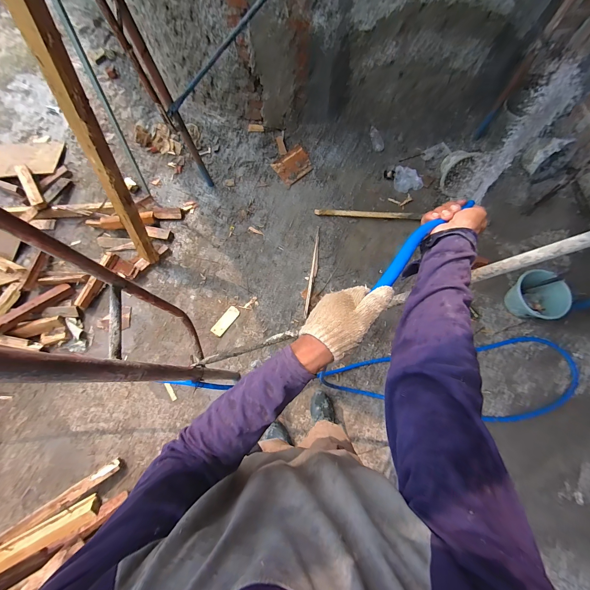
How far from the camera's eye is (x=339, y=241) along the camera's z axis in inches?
64.38

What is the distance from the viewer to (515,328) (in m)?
1.429

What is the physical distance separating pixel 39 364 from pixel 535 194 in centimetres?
241.5

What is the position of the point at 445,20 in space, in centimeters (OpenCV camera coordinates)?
(79.9, -146.4, 144.0)

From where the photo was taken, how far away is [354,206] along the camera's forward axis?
1.699m

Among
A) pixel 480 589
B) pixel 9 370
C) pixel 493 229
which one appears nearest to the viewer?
pixel 480 589

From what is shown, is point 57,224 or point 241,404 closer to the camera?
point 241,404

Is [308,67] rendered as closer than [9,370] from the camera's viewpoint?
No

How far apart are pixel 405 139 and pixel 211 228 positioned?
1.530m

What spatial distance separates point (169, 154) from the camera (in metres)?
1.904

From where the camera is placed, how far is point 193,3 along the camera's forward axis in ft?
4.290

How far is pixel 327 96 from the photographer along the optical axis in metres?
1.684

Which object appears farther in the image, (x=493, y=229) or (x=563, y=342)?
(x=493, y=229)

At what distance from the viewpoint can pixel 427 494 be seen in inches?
9.16

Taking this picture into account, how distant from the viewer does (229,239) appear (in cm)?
167.2

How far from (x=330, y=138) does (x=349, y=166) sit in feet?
0.855

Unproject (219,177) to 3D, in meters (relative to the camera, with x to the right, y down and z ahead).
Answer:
(-0.503, -0.780, 1.802)

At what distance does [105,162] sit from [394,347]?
52.82 inches

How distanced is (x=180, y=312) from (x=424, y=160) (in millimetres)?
1808

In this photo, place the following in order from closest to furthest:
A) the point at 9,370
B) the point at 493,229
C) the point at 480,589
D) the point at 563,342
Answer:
the point at 480,589, the point at 9,370, the point at 563,342, the point at 493,229

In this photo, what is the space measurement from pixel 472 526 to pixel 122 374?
0.560 metres

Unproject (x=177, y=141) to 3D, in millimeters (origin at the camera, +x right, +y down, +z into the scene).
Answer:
(-822, -1078, 1900)

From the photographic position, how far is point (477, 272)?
464mm
